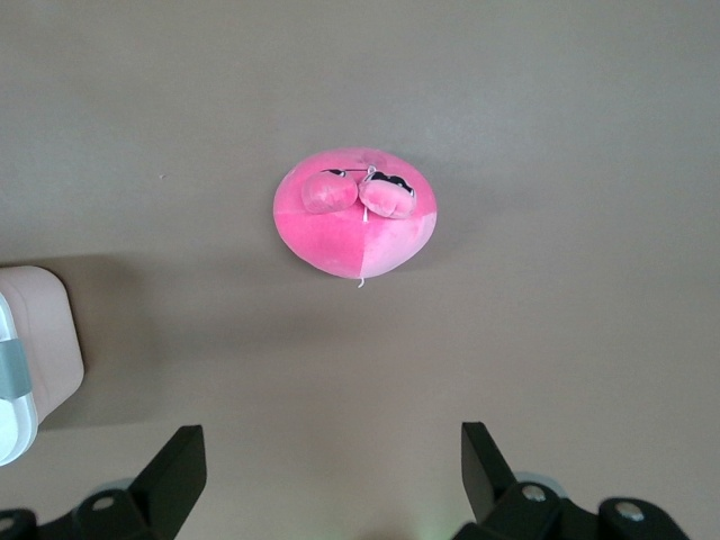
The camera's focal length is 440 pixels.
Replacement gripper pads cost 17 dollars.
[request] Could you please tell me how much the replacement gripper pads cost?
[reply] The replacement gripper pads cost 17 dollars.
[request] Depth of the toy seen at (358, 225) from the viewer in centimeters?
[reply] 43.8 cm
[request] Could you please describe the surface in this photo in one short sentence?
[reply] It is a plain, smooth, greyish surface with a slight sheen.
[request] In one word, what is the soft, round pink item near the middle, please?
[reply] Plush
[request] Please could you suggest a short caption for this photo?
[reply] Pink plush toy below a robot gripper
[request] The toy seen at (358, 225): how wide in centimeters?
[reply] 16.3 cm
